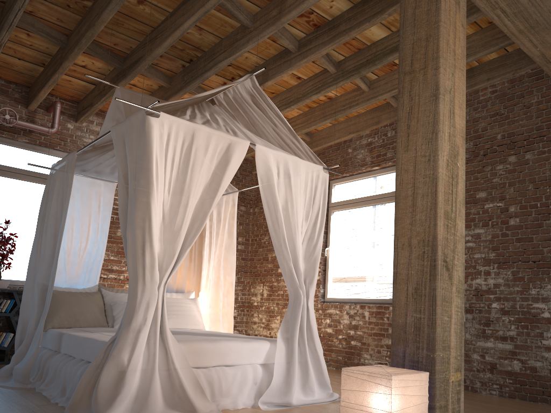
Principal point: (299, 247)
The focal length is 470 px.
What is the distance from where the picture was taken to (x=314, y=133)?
7200mm

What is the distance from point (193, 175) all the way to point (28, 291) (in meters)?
2.43

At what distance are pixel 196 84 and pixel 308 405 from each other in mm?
3624

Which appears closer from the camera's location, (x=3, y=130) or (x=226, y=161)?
(x=226, y=161)

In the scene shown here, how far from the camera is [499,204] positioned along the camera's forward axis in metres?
4.99

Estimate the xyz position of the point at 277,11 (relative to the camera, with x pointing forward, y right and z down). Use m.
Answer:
(4.23, -0.20, -2.10)

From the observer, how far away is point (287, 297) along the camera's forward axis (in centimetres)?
727

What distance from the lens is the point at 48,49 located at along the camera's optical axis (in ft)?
16.8

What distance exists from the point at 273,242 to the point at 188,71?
2.58 metres

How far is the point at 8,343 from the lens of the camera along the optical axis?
5391 millimetres

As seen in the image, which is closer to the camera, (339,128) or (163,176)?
(163,176)

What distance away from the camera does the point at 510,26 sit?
383 centimetres

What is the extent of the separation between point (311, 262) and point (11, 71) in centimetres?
435

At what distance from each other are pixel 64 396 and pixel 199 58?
3.66 m

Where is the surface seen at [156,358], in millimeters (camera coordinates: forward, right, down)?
(3126, -934, 734)

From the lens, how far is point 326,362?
650 centimetres

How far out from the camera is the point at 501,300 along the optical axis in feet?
15.9

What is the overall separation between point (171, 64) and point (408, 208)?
3.90 metres

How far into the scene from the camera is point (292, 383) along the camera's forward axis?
3.82 m

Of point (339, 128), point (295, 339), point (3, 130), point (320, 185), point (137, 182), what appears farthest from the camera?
point (339, 128)

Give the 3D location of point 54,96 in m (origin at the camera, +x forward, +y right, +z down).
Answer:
(6.15, -3.18, -1.96)

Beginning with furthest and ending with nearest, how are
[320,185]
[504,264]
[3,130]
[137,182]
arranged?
1. [3,130]
2. [504,264]
3. [320,185]
4. [137,182]

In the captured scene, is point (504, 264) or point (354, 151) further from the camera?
point (354, 151)
